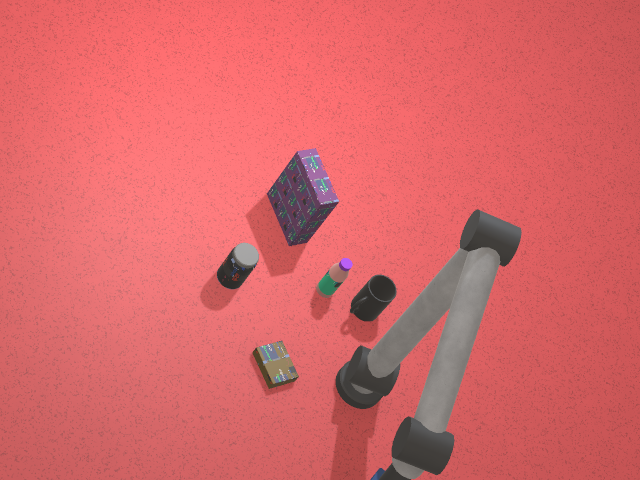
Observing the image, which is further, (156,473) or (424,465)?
(156,473)

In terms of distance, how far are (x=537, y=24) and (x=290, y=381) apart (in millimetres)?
1508

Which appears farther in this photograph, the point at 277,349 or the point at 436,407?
the point at 277,349

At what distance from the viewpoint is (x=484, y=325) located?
4.610 meters

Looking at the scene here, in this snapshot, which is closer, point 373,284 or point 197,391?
point 197,391

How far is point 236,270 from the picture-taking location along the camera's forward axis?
14.061ft

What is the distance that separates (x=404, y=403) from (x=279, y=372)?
1.110ft

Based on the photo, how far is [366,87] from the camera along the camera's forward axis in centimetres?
484.9

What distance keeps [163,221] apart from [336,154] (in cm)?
55.3

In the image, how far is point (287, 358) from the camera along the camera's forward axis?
4.295 m

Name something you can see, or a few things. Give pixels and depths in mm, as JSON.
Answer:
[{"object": "jar", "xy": [238, 266], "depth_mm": 4276}, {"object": "bottle", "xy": [334, 278], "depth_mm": 4385}]

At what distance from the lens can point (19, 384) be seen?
4021 mm

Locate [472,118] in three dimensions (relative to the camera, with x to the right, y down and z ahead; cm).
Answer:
(41.6, -33.2, 494.4)

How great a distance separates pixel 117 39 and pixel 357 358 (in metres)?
1.045

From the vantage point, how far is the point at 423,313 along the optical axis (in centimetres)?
403.6

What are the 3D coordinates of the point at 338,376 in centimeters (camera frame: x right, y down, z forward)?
(4.4, 32.7, 433.5)

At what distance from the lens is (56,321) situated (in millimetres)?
4135

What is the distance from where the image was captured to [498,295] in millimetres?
4676
